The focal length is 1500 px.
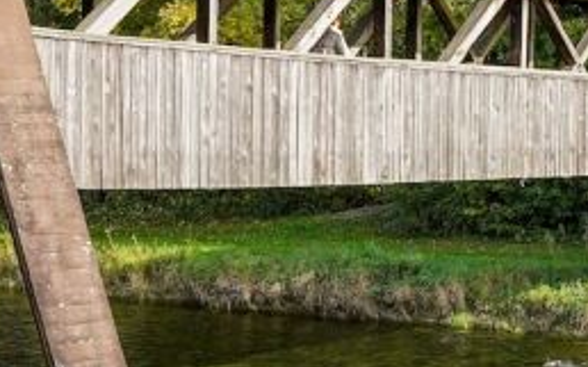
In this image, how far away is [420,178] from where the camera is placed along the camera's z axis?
15.8m

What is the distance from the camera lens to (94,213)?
43.3m

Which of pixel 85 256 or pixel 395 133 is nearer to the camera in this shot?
pixel 85 256

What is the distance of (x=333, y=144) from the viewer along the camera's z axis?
1475cm

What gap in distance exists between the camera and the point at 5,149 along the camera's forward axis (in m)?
10.1

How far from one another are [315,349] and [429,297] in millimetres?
4231

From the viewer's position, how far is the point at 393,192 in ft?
128

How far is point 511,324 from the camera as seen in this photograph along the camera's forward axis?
25233 mm

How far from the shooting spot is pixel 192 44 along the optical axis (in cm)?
1317

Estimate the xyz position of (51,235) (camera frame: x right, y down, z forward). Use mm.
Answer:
(-1588, 344, 10054)

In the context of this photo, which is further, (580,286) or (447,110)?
(580,286)

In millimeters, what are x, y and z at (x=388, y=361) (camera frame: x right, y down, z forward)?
(1377, 2588, 21893)

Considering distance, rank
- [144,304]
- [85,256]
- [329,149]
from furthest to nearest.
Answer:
[144,304] → [329,149] → [85,256]

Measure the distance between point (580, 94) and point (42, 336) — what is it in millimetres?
10220

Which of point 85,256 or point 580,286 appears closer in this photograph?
point 85,256

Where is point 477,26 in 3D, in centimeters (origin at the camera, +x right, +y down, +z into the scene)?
(202, -173, 1647)

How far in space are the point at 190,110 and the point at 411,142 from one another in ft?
11.2

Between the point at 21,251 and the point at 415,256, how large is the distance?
67.8 ft

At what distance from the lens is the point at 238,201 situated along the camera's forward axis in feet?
142

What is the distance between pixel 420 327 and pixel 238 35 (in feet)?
43.2

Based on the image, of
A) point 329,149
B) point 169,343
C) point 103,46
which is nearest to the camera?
point 103,46

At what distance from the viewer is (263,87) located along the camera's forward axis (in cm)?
1389

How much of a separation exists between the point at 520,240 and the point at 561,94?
57.5 ft
